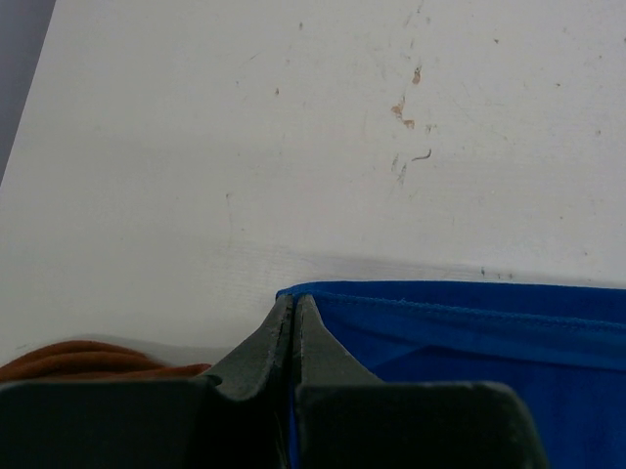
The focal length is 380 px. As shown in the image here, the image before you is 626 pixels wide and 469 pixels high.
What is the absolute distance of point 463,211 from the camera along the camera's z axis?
26.4 centimetres

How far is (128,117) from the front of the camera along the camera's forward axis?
0.972 feet

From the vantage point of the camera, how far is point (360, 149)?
0.279m

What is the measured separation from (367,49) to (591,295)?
0.238m

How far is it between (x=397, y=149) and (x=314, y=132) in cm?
6.2

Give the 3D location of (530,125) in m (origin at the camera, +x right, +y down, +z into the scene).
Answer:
(0.154, -0.082, 0.276)

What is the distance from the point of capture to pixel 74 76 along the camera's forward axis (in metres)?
0.308

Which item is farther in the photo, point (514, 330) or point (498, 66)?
point (498, 66)

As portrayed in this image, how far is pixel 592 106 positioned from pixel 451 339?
0.660 feet

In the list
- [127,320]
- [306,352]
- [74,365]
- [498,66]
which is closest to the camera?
[306,352]

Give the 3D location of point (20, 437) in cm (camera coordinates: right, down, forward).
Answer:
(-2.4, 1.6, 3.0)

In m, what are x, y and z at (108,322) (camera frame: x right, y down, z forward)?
(-0.145, 0.059, 0.260)

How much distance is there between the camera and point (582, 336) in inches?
9.42

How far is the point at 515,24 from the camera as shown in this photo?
29.6 cm

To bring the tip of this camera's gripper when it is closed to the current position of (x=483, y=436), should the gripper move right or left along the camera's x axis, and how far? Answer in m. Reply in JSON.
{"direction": "right", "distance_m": 0.021}

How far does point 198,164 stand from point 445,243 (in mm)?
187

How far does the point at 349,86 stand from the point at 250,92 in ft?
0.251

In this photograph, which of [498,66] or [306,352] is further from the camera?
[498,66]

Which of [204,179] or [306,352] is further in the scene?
[204,179]

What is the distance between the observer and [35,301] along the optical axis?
0.266 m

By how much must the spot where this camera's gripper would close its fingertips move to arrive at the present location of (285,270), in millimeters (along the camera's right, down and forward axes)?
(-15, -2, 113)

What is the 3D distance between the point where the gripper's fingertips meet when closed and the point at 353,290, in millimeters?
112

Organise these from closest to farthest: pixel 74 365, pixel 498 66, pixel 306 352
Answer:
pixel 306 352
pixel 74 365
pixel 498 66

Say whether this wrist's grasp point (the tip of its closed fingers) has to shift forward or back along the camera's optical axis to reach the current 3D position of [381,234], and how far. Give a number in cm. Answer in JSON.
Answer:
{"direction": "forward", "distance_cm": 11.5}

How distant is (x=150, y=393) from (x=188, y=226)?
0.832ft

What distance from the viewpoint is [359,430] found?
1.21 inches

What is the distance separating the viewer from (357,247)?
0.262 meters
